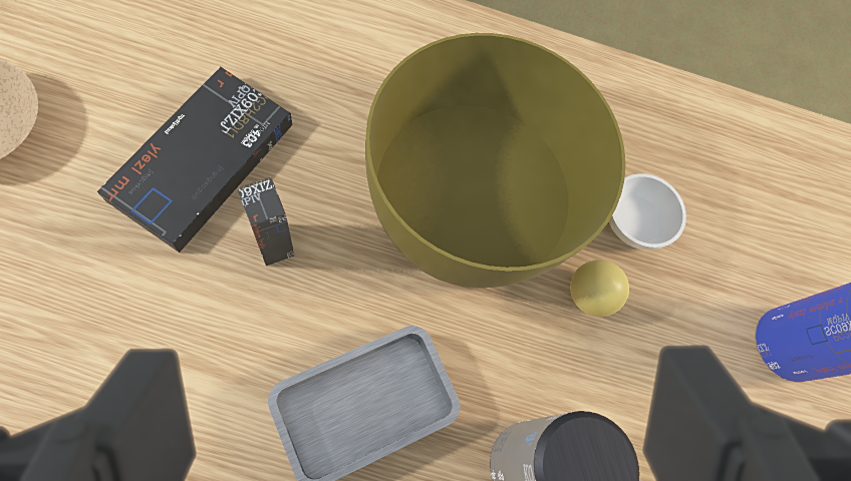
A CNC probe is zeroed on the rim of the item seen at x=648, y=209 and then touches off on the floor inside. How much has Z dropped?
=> 22 mm.
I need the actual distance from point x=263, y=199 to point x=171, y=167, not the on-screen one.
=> 124 mm.
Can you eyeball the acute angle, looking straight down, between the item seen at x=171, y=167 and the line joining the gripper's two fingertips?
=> 56 degrees.
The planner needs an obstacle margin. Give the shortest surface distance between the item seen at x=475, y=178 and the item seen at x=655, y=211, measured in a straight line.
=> 24 mm.
